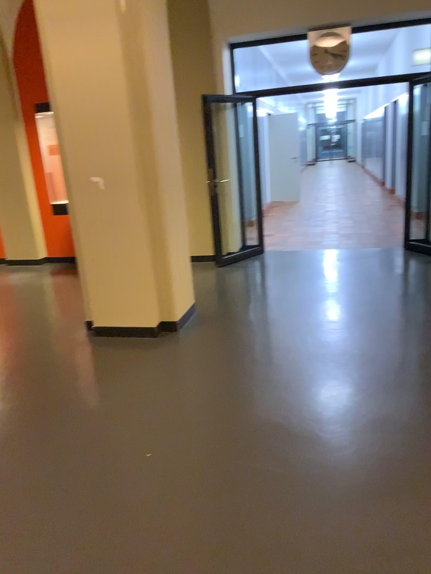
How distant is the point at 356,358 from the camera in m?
3.17

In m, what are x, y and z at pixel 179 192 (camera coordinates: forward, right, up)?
(3.88, -0.28, 0.71)

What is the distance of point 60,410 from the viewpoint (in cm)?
281

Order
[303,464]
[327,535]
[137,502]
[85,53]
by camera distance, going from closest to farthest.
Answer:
1. [327,535]
2. [137,502]
3. [303,464]
4. [85,53]

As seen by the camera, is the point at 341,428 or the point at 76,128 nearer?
the point at 341,428

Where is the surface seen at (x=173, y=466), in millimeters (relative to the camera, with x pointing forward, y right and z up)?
(2240, -195, -871)

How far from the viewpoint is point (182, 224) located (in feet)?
13.0

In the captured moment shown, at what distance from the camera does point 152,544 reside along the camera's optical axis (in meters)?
1.79

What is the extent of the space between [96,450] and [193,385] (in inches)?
30.7

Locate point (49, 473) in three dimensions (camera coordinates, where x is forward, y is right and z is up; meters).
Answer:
(2.26, -0.78, -0.91)

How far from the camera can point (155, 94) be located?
11.7 feet

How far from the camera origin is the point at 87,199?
11.9 ft

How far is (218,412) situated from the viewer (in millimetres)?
2666

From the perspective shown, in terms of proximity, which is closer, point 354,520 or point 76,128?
point 354,520

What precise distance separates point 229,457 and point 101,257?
6.63 feet

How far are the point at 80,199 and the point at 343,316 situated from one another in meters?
2.30

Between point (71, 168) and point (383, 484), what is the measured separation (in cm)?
295

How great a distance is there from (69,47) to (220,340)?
2.36 meters

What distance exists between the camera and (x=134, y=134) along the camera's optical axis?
11.4 feet

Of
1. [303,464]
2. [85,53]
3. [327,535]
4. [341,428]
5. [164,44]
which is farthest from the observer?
[164,44]

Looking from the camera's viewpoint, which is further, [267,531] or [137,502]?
[137,502]

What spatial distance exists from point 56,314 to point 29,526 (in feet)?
9.48

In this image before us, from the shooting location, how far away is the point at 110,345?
3.72 metres
